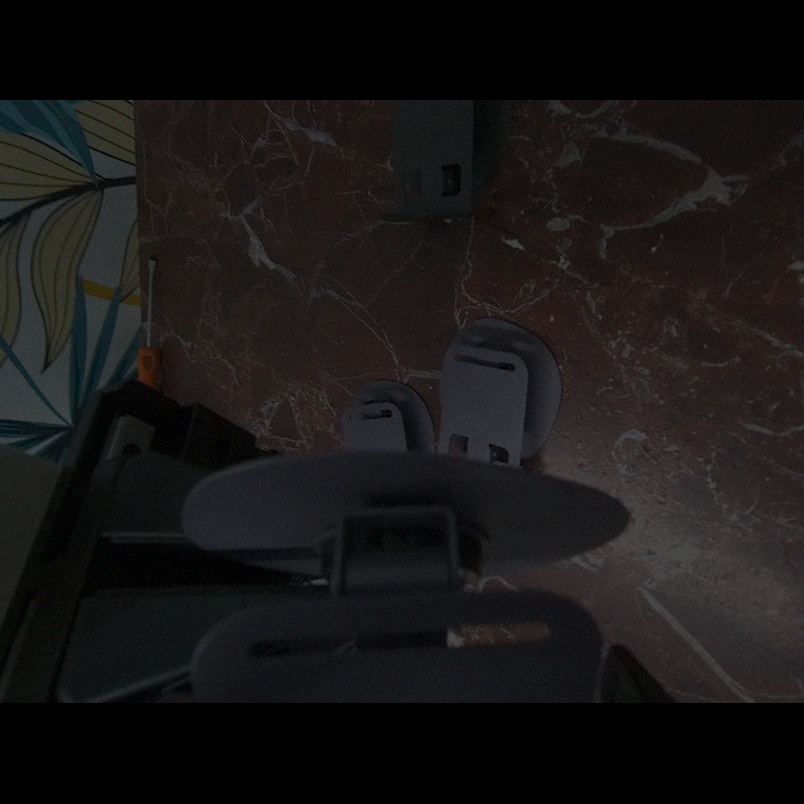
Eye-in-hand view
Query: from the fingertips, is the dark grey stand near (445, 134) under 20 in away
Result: Yes.
